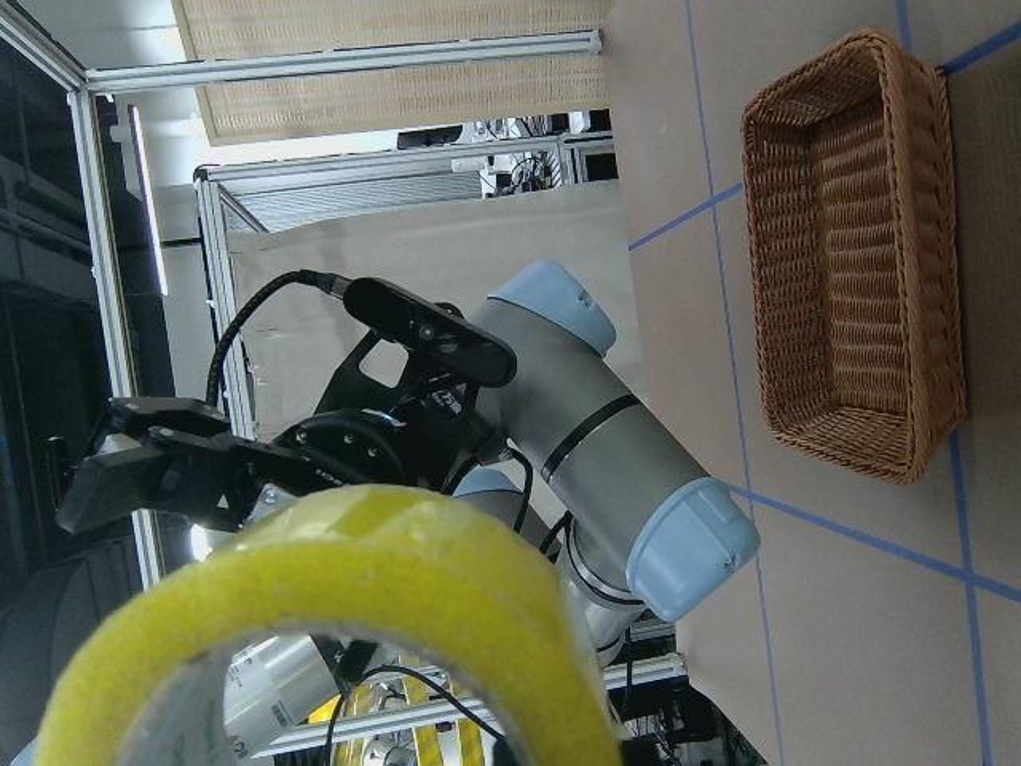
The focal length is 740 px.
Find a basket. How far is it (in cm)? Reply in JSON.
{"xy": [849, 171], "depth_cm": 67.7}
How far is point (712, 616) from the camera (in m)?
1.238
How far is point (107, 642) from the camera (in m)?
0.121
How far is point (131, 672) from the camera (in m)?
0.119
